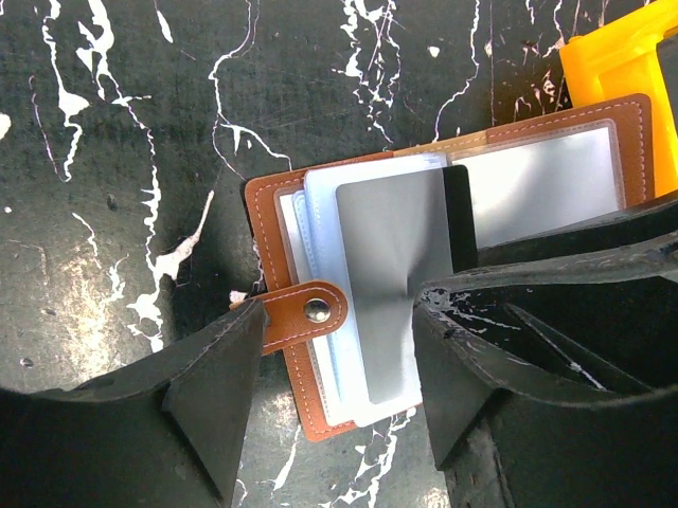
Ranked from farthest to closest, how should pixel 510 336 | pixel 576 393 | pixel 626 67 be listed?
pixel 626 67, pixel 510 336, pixel 576 393

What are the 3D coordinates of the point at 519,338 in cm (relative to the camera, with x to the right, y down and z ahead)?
(5.4, 2.4, 12.3)

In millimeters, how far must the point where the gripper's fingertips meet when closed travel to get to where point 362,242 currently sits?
27

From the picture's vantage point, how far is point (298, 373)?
6.22 inches

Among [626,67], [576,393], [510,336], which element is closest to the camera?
[576,393]

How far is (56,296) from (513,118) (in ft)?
0.629

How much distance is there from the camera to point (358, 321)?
155 millimetres

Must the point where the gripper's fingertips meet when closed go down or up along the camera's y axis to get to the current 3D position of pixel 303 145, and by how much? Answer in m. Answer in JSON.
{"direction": "up", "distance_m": 0.061}

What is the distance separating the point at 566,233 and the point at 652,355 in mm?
56

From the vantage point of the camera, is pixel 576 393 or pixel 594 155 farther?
pixel 594 155

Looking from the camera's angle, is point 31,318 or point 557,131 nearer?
point 31,318

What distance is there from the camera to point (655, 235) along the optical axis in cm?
11.9

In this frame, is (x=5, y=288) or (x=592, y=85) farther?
(x=592, y=85)

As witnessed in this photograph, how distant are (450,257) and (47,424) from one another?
13.9cm

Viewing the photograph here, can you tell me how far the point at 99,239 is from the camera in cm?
13.7

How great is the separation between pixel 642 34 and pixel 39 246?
21.5 cm

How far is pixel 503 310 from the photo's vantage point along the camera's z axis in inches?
5.00

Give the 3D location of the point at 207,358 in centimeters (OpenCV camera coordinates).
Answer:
(-3.0, 2.2, 9.2)

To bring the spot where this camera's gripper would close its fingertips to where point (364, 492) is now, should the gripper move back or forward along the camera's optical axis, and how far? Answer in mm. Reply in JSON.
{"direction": "forward", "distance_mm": 27}

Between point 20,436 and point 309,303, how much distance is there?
0.351 ft

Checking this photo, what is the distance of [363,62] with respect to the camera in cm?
15.9

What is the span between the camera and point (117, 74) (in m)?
0.134

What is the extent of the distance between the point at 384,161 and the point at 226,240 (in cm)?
6.4

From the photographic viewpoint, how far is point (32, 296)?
0.132 metres

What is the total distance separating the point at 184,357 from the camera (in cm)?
9.0

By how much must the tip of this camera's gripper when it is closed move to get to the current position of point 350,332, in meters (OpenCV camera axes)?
(0.006, 0.009, 0.006)

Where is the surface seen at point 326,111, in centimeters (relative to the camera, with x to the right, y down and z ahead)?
(-0.5, -5.6, 15.6)
